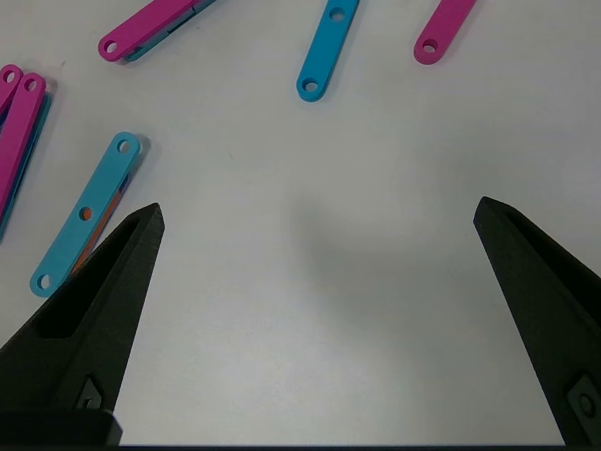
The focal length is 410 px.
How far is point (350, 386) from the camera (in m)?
0.23
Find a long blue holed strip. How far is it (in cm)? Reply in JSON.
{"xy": [99, 198], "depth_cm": 26.1}
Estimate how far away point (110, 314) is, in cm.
8.8
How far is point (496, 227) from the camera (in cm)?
11.2
